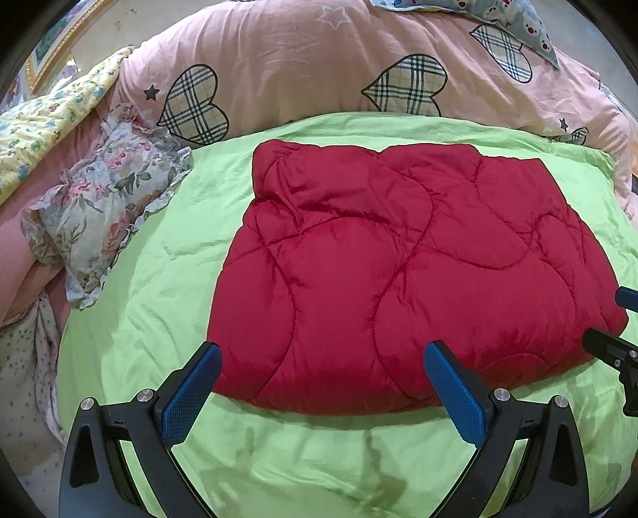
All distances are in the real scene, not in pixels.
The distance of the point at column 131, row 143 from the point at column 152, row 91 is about 14 cm.
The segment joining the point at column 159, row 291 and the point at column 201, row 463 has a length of 27 cm.
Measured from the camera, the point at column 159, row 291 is 34 cm away.
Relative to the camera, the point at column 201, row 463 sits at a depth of 18 cm.
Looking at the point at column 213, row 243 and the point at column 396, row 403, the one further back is the point at column 213, row 243.
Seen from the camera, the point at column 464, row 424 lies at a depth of 6 cm.
